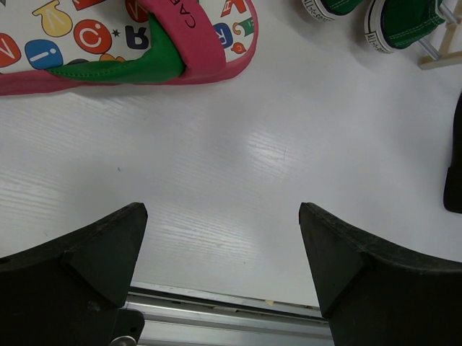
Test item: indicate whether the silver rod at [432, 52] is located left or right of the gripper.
Right.
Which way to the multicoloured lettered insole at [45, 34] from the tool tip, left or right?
Left.
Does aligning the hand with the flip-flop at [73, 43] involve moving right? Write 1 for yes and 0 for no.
0
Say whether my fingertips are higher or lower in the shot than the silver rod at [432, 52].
Lower.
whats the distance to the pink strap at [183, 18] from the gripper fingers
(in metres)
0.137 metres.
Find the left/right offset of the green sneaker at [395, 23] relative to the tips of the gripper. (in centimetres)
18.0 centimetres to the right.
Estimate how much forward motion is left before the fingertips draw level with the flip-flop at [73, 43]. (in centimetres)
12.6 centimetres.
